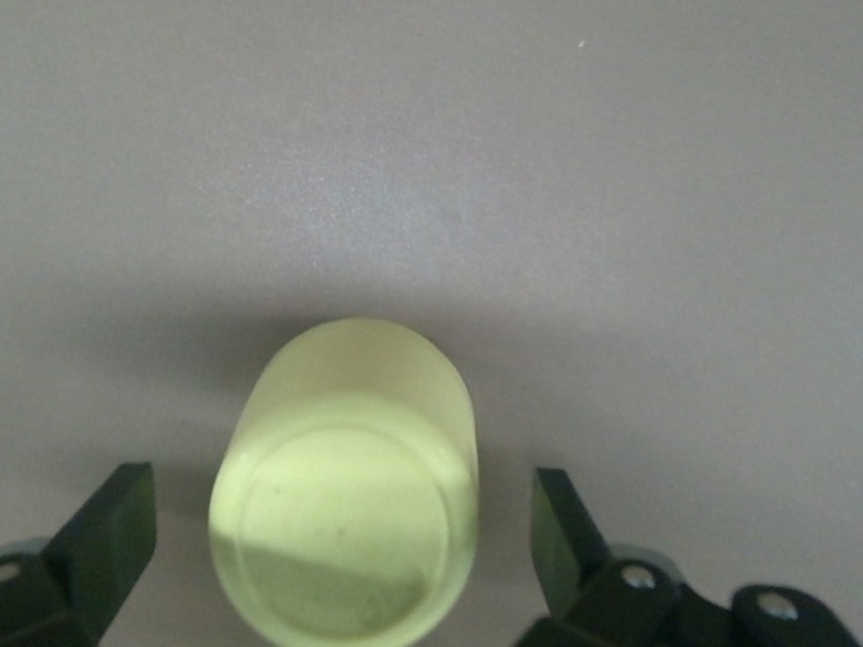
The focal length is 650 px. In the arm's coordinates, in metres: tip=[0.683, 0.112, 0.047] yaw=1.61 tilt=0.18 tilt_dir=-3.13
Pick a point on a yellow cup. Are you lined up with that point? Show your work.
Yellow cup: at (356, 479)
Where the gripper would land: (349, 484)
Gap right in the image ≈ 0.003 m
Gap up in the image ≈ 0.012 m
Image right, in the arm's axes = (cos(yaw), sin(yaw)) = (cos(1.61), sin(1.61)) = (-0.039, 0.999)
Image up, in the arm's axes = (-sin(yaw), cos(yaw)) = (-0.999, -0.039)
Move = gap right * image right + gap up * image up = 0.003 * (-0.039, 0.999) + 0.012 * (-0.999, -0.039) = (-0.012, 0.003) m
Goal = tip + move = (0.683, 0.112) + (-0.012, 0.003) = (0.671, 0.115) m
Length of the move = sqrt((-0.012)^2 + 0.003^2) = 0.012 m
Lined up (within 0.02 m)? 0.012 < 0.02, so yes
